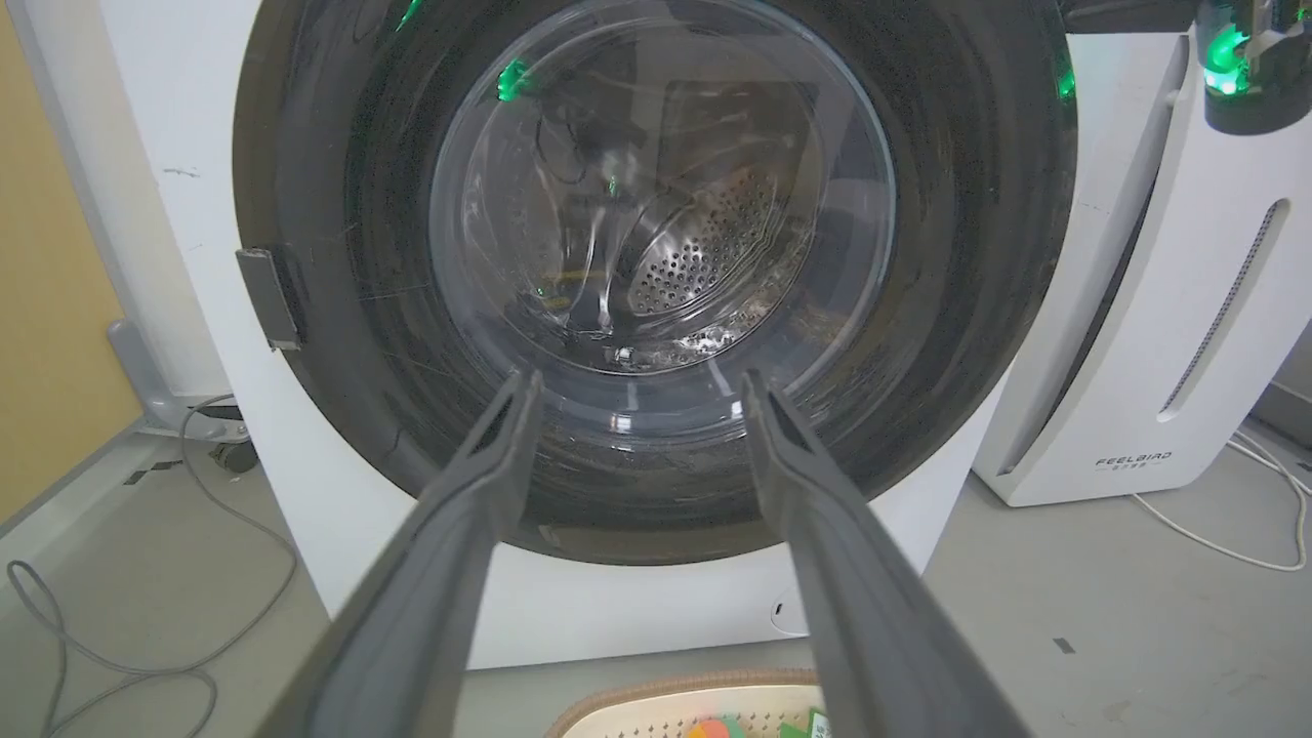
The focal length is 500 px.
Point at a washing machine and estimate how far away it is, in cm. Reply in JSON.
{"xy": [722, 229], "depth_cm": 38.4}
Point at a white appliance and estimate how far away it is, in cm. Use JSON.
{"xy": [1177, 305], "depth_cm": 59.2}
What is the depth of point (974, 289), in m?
0.33
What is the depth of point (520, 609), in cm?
48.8
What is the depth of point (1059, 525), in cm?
76.0
